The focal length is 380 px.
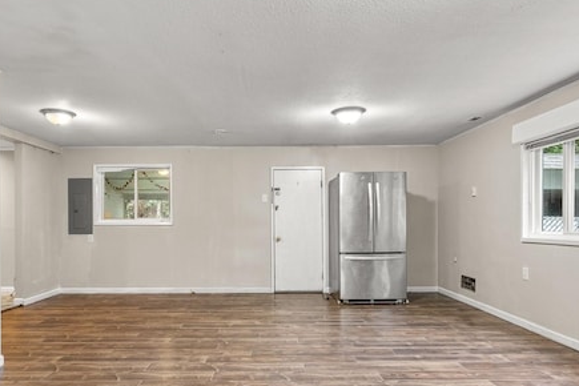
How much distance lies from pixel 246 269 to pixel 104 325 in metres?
2.38

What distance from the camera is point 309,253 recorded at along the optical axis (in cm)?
593

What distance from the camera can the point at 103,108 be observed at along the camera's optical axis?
3.91 m

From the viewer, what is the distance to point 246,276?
5.85 meters

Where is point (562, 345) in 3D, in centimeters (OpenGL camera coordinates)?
(235, -133, -339)

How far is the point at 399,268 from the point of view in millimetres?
5179

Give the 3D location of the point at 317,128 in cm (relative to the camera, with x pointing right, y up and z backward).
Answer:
(33, 79, -491)

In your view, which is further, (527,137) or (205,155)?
(205,155)

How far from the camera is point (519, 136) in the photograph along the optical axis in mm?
4077

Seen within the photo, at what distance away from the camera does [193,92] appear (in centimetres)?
348

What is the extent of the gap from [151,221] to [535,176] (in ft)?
16.4

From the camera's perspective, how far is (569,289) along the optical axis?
11.2ft

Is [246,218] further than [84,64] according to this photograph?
Yes

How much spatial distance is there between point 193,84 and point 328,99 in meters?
1.27

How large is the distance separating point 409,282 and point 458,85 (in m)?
3.41

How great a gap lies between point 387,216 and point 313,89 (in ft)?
7.87

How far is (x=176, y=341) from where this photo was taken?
335 cm

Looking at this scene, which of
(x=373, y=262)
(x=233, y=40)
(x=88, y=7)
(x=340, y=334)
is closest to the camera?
(x=88, y=7)

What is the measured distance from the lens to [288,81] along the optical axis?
3.28 metres

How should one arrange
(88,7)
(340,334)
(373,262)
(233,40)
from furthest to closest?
(373,262) > (340,334) > (233,40) > (88,7)

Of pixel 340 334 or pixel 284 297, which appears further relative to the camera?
pixel 284 297

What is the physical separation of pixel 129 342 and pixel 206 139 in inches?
118

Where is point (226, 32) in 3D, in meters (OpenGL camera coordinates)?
(-0.39, 0.98, -2.42)
